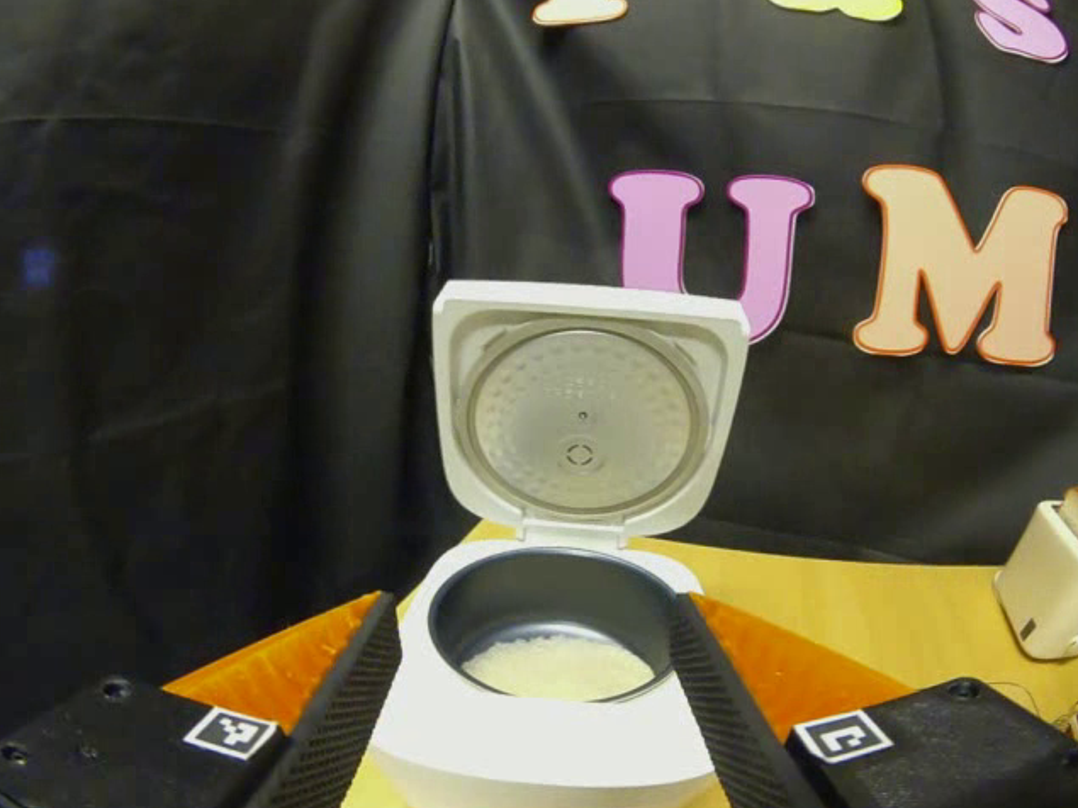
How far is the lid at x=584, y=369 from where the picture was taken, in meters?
Approx. 0.384 meters.
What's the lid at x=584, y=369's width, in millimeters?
Approx. 220 millimeters.
